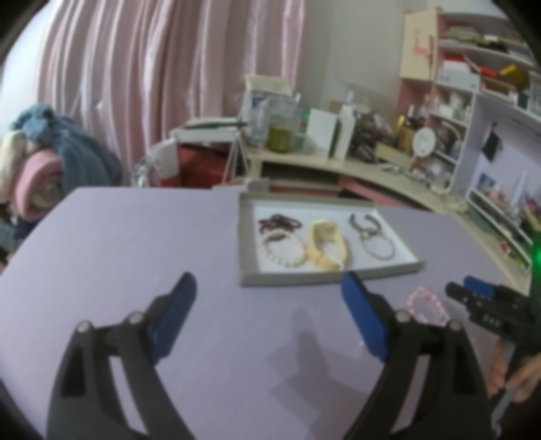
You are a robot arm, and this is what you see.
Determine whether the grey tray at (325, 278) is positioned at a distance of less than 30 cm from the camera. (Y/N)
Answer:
Y
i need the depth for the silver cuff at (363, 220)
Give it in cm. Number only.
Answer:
39.0
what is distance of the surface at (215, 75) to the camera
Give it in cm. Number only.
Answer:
75.2
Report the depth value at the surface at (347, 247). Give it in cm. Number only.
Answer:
31.4
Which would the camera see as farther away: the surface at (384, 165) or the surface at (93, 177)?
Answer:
surface at (384, 165)
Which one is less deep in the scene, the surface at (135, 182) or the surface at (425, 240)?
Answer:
surface at (425, 240)
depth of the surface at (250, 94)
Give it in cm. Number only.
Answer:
69.3
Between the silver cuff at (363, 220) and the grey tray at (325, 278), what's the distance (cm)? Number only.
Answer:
20.6
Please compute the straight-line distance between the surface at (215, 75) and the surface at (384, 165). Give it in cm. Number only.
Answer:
90.8
